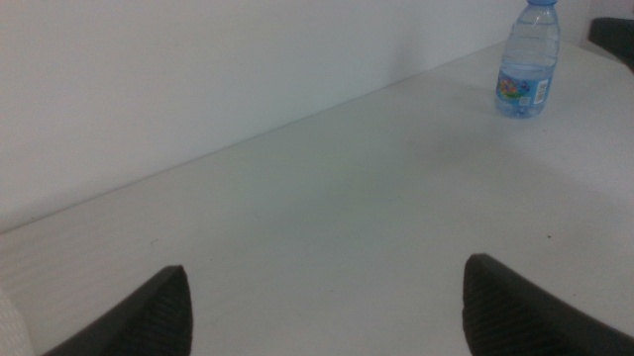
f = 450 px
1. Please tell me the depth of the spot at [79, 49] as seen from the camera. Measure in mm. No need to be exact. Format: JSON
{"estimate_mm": 466}
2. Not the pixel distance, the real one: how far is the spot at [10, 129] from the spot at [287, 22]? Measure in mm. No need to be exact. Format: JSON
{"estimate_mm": 332}
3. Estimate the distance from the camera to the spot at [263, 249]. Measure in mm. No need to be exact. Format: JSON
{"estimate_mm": 468}
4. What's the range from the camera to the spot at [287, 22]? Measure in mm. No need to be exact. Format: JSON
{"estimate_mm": 560}
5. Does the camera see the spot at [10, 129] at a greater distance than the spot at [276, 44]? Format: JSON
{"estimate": false}
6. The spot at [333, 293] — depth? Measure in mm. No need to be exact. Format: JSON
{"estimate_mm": 418}
